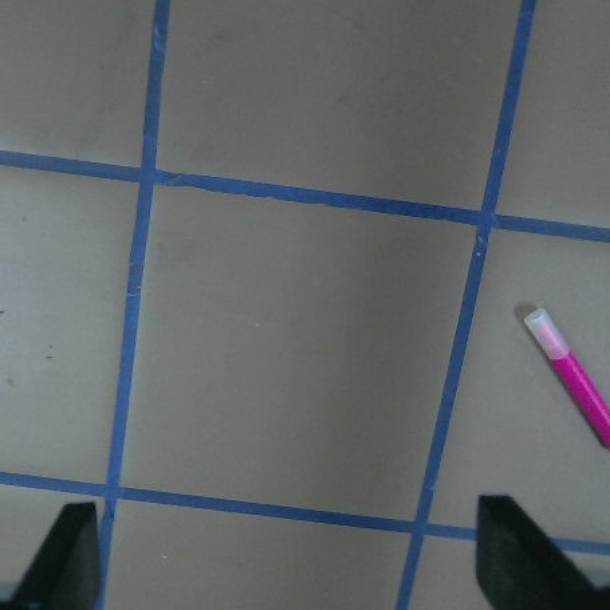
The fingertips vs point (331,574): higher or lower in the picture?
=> higher
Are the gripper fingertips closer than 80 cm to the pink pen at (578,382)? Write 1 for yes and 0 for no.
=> 1
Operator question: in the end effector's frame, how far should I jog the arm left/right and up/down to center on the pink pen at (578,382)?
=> 23.4 cm to the right and 4.3 cm down
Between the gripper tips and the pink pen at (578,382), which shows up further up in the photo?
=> the pink pen at (578,382)
